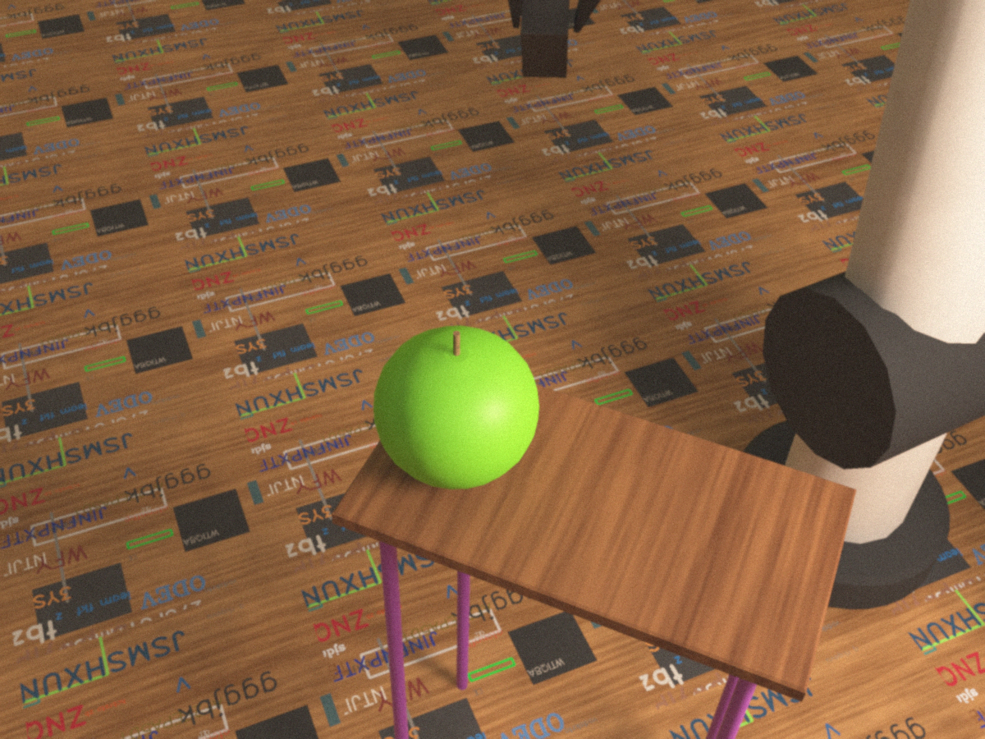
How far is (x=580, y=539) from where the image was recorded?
41.2cm

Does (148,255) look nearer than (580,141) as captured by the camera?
Yes

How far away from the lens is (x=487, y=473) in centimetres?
40.1

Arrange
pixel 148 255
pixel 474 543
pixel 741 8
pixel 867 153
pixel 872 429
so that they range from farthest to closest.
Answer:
pixel 741 8, pixel 867 153, pixel 148 255, pixel 872 429, pixel 474 543

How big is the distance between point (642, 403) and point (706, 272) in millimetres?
162

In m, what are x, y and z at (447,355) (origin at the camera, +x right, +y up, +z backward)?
(-0.016, 0.005, -0.396)

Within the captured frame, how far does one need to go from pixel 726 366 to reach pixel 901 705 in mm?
284

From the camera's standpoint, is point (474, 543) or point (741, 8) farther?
point (741, 8)

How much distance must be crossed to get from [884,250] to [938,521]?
0.770 ft

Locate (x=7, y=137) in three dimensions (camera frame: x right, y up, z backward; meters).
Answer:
(-0.447, 0.214, -1.026)

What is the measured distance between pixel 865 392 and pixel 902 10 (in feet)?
2.69

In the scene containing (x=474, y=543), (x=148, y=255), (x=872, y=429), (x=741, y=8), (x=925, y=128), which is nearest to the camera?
(x=474, y=543)

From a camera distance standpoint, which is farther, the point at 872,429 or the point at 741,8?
the point at 741,8

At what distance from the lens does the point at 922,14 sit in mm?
489

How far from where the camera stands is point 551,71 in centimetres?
89.9

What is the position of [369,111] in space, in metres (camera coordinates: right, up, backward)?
(-0.118, 0.249, -1.071)

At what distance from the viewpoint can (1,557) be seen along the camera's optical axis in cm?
71.2

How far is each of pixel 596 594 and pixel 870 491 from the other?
0.32 metres

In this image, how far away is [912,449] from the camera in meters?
0.63

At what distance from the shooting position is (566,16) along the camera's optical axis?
84.4 centimetres

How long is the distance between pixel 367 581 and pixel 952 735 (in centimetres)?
36.1

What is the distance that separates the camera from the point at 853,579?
679 millimetres

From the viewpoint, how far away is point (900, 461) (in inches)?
25.09
